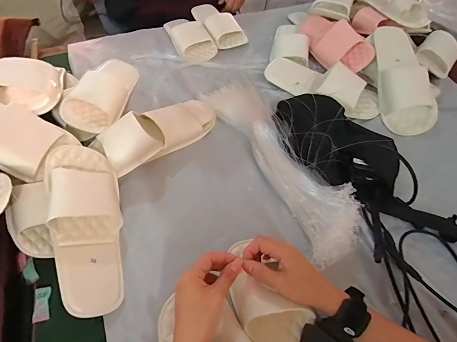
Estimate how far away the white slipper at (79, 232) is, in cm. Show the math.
Edge pixels: (80, 145), (89, 318)
Actual span parallel to the image plane ~ 27.1 cm
Apparent span = sqrt((89 - 80)**2 + (318 - 145)**2) = 173 px
Focal length ~ 300 px
Depth = focal length * actual span / apparent span = 300 * 27.1 / 173 = 47.0 cm
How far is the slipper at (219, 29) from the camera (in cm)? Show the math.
Edge pixels: (202, 4), (236, 47)
Actual span parallel to the image plane ~ 15.6 cm
Apparent span = sqrt((236 - 202)**2 + (47 - 4)**2) = 55 px
Depth = focal length * actual span / apparent span = 300 * 15.6 / 55 = 85.1 cm
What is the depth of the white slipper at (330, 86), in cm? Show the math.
Edge pixels: (265, 67), (379, 111)
Actual span parallel to the image plane ~ 28.3 cm
Apparent span = sqrt((379 - 265)**2 + (111 - 67)**2) = 122 px
Depth = focal length * actual span / apparent span = 300 * 28.3 / 122 = 69.6 cm
